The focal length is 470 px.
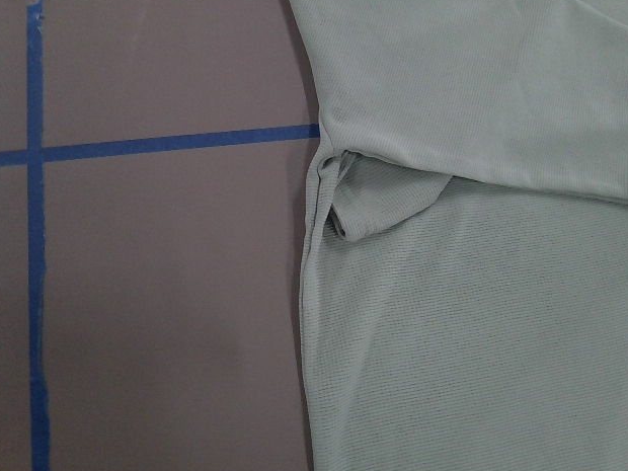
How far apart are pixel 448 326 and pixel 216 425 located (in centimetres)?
15.3

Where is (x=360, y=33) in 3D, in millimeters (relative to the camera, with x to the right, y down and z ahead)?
(34, -148, 347)

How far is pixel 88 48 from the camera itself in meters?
0.320

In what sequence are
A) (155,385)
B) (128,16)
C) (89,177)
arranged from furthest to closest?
(128,16) > (89,177) > (155,385)

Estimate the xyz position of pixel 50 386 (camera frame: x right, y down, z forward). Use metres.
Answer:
(-0.149, 0.085, 0.266)

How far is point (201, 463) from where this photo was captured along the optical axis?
264 mm

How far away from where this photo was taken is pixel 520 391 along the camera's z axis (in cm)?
29.0

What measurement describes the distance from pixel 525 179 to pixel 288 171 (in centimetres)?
16.5

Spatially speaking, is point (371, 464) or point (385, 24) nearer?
point (371, 464)

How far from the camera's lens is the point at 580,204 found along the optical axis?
328 mm

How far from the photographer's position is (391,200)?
31.6cm

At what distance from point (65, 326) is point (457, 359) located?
0.236 m

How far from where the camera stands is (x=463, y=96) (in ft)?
1.123

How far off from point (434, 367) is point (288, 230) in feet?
0.410

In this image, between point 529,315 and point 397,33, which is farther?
point 397,33

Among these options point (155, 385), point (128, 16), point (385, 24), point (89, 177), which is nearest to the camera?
point (155, 385)

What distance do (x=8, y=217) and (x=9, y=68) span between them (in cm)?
10.3

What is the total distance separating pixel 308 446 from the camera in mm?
272

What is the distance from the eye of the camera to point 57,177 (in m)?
0.295

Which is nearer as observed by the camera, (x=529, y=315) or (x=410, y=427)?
(x=410, y=427)

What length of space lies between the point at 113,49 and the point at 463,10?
0.844 feet

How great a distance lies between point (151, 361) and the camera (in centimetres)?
27.5

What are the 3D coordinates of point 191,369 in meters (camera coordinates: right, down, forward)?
(-0.071, 0.078, 0.276)
